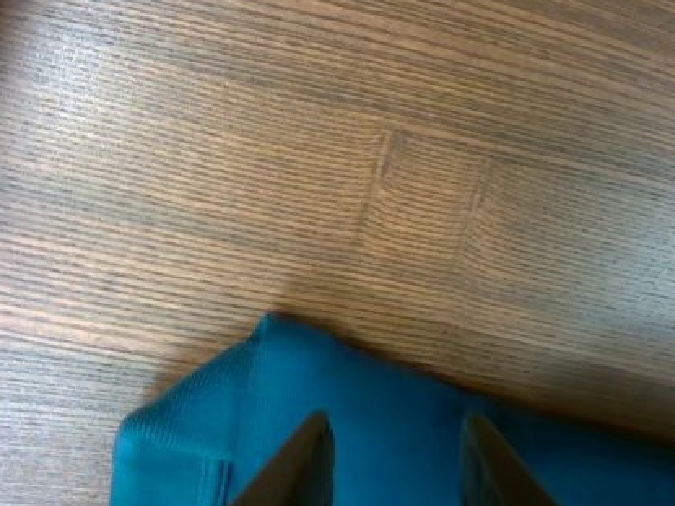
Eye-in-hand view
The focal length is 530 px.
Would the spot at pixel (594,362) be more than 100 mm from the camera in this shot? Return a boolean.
True
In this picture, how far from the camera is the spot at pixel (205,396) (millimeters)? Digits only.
182
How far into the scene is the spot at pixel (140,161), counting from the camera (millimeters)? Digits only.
175
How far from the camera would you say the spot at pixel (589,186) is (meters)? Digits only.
0.183
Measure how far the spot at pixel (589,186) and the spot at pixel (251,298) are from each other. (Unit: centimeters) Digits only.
12.8
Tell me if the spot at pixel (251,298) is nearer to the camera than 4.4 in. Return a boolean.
False
